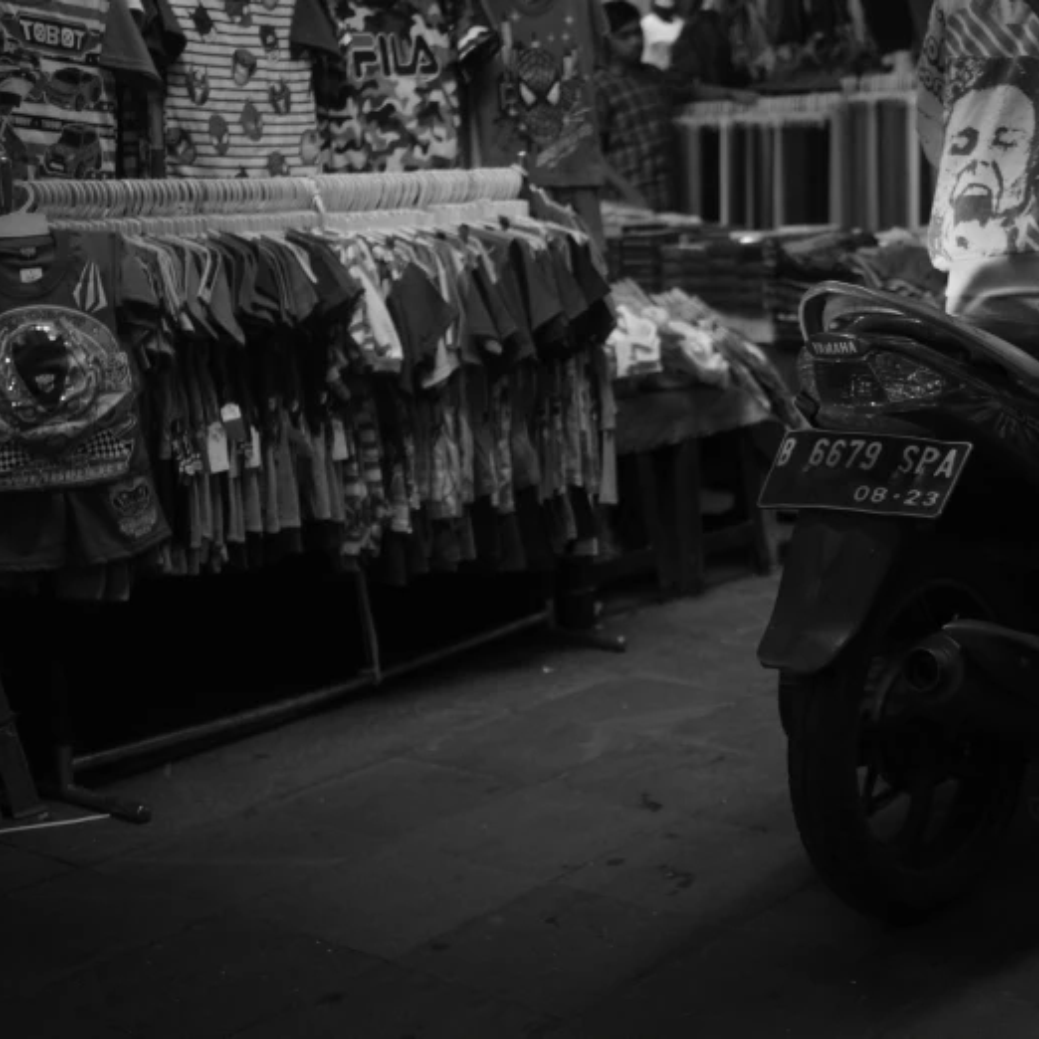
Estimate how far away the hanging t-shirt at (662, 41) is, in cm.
840.6
